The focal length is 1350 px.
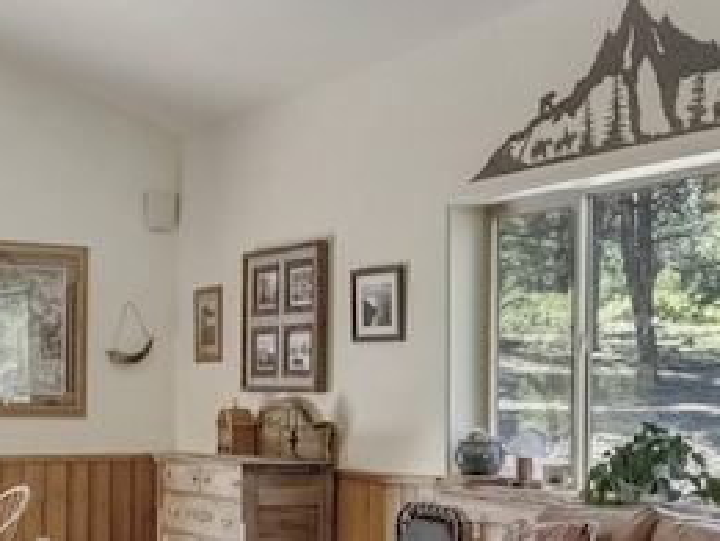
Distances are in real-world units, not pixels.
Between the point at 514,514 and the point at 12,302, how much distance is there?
358cm

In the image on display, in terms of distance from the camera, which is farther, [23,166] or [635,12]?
[23,166]

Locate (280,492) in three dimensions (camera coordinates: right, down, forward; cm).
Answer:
(-39, 107, 647)

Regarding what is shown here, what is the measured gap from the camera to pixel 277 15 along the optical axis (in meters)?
6.19

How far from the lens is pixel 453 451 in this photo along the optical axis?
5.84 m

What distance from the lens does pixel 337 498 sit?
21.5 feet

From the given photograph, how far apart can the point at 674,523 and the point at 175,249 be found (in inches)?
180

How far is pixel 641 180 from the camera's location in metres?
5.19

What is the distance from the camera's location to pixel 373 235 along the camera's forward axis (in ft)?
21.0

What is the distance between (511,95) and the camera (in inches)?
221

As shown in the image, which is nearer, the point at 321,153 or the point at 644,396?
the point at 644,396

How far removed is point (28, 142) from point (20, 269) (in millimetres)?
717

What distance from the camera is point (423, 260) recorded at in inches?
239

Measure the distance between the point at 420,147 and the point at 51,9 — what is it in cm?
206

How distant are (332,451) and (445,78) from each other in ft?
6.20

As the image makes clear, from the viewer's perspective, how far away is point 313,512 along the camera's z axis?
6538 mm

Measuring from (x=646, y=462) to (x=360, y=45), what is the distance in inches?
101

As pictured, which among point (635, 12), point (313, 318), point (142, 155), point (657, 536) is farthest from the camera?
point (142, 155)

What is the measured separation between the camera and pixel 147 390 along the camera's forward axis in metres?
8.02

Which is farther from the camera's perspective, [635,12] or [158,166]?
[158,166]

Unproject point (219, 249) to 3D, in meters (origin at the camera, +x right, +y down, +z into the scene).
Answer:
(-0.80, -0.11, 7.75)

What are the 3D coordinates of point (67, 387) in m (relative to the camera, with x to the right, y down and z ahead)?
(-1.68, 0.68, 7.75)

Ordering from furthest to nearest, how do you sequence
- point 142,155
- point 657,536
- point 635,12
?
point 142,155 > point 635,12 > point 657,536
